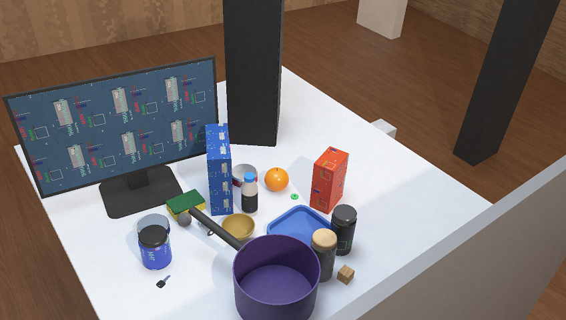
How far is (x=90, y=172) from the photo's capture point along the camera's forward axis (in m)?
1.27

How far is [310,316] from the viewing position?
109.0 centimetres

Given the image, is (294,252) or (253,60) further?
(253,60)

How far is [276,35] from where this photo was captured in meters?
1.35

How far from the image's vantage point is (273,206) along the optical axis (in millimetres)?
1371

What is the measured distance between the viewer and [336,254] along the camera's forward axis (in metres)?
1.22

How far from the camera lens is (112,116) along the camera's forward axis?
3.955ft

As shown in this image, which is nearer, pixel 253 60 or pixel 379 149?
pixel 253 60

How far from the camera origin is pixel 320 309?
3.630 feet

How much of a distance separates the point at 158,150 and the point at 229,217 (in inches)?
11.15

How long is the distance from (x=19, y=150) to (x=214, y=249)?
2.589 feet

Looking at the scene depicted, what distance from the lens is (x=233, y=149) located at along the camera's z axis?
157.9 centimetres

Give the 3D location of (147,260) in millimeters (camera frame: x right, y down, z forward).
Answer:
(-334, 247, 1147)

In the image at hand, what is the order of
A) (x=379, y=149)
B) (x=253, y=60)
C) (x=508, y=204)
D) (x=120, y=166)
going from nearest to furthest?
1. (x=508, y=204)
2. (x=120, y=166)
3. (x=253, y=60)
4. (x=379, y=149)

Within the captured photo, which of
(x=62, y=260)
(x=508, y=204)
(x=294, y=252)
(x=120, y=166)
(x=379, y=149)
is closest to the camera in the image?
(x=508, y=204)

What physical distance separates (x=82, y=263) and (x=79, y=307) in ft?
2.98

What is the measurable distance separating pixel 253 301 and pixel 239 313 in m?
0.10

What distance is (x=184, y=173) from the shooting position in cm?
147.2

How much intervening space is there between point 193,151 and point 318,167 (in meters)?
0.39

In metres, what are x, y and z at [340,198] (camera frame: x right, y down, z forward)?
(0.174, 0.116, 1.407)

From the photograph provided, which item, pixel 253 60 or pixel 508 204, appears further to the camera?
pixel 253 60

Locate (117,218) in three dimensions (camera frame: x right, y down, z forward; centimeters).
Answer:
(-46.4, 16.3, 130.3)

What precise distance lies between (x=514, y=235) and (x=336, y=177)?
0.57 metres
